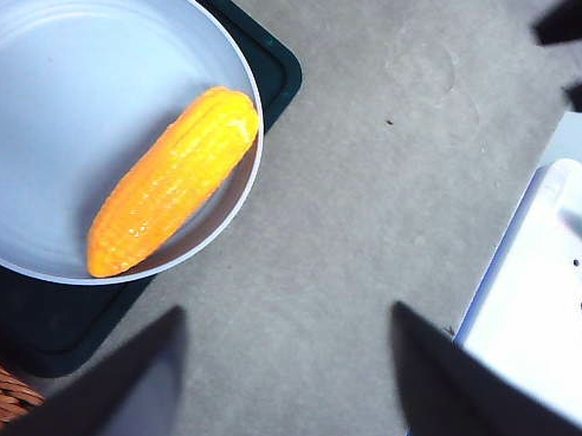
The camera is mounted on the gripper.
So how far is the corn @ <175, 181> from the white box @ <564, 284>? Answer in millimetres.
Approximately 324 mm
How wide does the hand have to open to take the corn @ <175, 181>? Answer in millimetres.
Approximately 44 mm
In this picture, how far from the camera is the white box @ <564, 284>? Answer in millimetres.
Approximately 434 mm
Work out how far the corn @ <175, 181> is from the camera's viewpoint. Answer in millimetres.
Approximately 303 mm
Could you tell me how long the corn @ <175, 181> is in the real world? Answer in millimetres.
Approximately 139 mm
